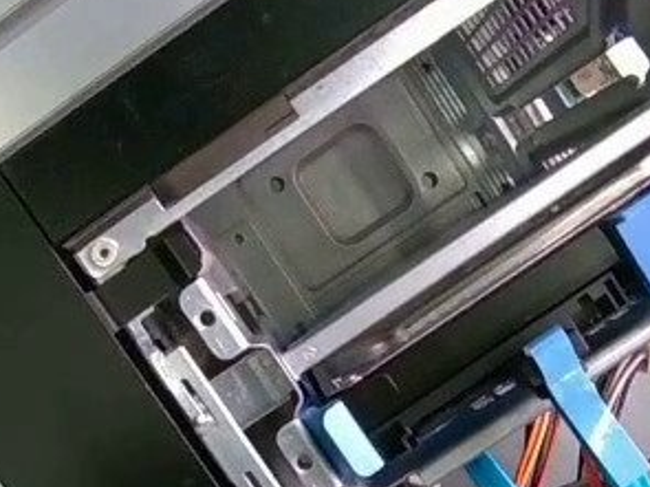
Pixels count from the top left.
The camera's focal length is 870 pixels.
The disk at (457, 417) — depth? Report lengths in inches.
7.4
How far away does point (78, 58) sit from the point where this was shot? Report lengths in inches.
13.3
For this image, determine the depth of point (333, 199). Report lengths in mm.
337
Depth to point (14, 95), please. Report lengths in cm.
33.5
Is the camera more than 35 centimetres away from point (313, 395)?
Nope.
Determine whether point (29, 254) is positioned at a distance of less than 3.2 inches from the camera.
Nope.
